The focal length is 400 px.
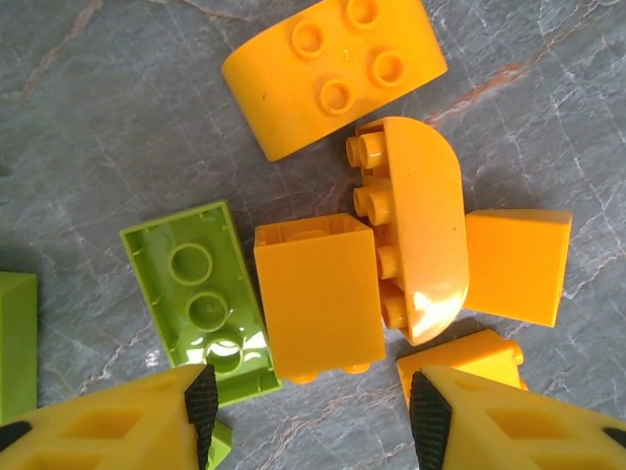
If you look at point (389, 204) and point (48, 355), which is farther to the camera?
point (48, 355)

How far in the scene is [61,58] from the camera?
115 mm

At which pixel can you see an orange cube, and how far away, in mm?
(319, 301), 106 mm

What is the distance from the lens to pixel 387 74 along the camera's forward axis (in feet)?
0.360

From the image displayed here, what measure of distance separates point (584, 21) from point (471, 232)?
82 millimetres

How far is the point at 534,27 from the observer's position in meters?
0.132

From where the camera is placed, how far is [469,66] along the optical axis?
0.132 metres

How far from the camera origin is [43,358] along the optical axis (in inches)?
5.16

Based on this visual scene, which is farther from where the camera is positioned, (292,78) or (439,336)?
(439,336)

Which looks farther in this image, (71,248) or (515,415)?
(71,248)

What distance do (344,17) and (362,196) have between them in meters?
0.048

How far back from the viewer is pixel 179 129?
4.85 inches

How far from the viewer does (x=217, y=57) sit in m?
0.121

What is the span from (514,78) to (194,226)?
11.6 centimetres

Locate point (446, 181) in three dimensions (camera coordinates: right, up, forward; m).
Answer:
(0.035, 0.014, 0.104)

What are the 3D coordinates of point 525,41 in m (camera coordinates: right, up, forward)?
(0.071, 0.065, 0.133)

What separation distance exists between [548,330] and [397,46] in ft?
0.397

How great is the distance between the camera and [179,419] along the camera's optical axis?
70 millimetres
